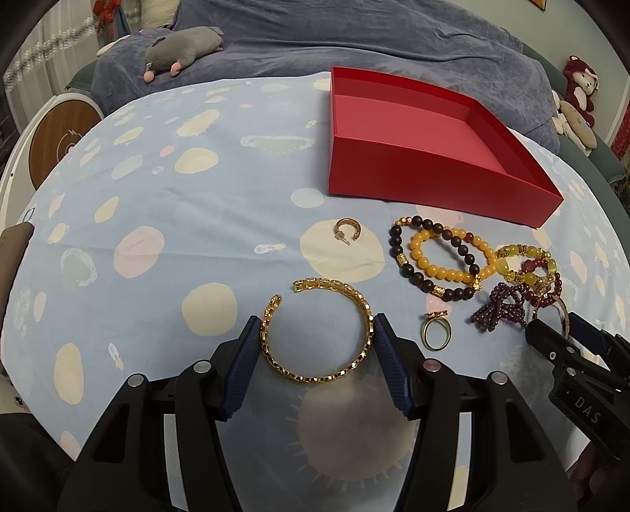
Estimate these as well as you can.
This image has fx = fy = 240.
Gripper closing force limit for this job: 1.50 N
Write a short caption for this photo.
Robot gripper reaching for jewelry on a table
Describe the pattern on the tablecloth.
cream and pink blobs on pale blue
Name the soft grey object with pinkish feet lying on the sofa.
a plush toy
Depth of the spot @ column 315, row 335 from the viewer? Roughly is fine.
5 inches
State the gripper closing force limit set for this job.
The gripper closing force limit is 1.50 N.
